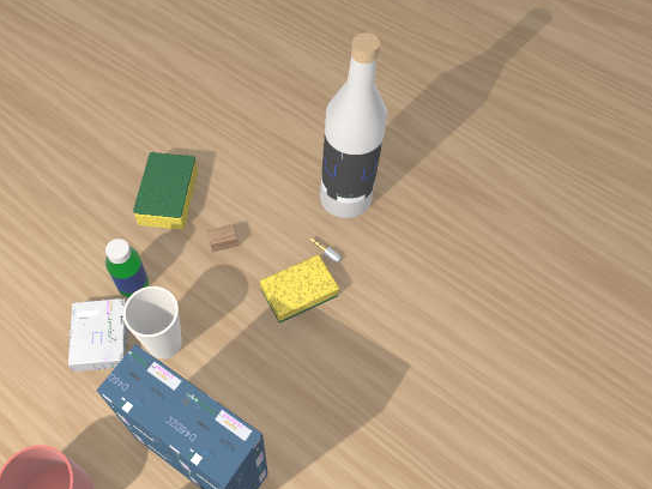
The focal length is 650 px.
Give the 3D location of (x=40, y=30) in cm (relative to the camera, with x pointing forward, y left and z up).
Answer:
(114.2, 52.0, 39.1)

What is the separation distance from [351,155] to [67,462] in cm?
49.4

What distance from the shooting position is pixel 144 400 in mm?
622

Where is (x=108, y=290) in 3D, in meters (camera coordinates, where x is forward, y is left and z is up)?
(0.890, 0.304, -0.065)

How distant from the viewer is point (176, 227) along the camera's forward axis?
93.8 centimetres

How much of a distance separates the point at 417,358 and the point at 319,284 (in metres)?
0.158

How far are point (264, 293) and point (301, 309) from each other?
5.6 cm

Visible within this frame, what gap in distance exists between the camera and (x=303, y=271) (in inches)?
35.11

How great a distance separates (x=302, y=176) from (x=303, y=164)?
0.023 m

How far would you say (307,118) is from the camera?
1062mm

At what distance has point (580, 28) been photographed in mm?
1186

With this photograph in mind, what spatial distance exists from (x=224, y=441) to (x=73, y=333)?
0.328 m

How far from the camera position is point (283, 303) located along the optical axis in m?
0.866

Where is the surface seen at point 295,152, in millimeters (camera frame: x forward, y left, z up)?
(1025, 48, 143)

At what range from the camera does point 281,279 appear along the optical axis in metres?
0.884

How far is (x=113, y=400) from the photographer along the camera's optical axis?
2.036 feet

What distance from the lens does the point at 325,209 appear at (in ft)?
3.198
